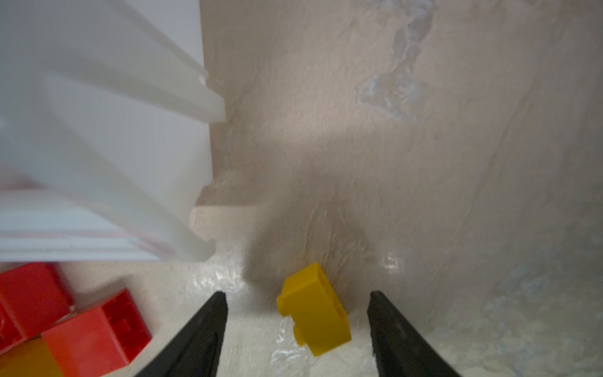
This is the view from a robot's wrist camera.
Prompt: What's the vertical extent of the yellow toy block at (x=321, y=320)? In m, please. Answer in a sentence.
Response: It stands 0.02 meters high.

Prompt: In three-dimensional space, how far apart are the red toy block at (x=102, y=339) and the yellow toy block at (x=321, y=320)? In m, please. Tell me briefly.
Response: Roughly 0.11 meters.

